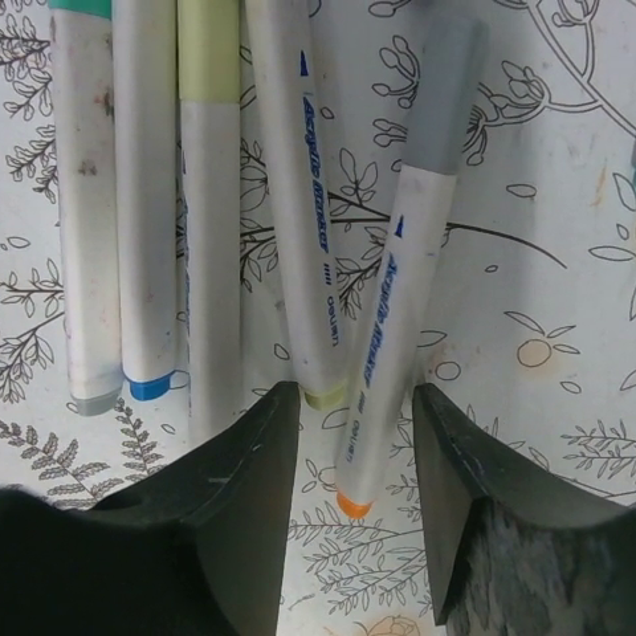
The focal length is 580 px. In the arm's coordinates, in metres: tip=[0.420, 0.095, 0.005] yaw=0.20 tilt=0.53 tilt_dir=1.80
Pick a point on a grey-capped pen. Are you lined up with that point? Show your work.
Grey-capped pen: pixel (394, 304)
Going straight down, the gripper lands at: (356, 395)
Error right in the image ≈ 0.009 m
Error up in the image ≈ 0.027 m
Image right, in the arm's axes = (cos(yaw), sin(yaw)) = (cos(0.20), sin(0.20)) = (0.980, 0.199)
Image up, in the arm's axes = (-sin(yaw), cos(yaw)) = (-0.199, 0.980)
Move = error right × image right + error up × image up = 0.009 × (0.980, 0.199) + 0.027 × (-0.199, 0.980) = (0.003, 0.028) m
Goal = tip + move = (0.420, 0.095) + (0.003, 0.028) = (0.423, 0.123) m
Distance to move = √(0.003² + 0.028²) = 0.028 m
Lined up (within 0.02 m)? 0.028 ≥ 0.02, so no
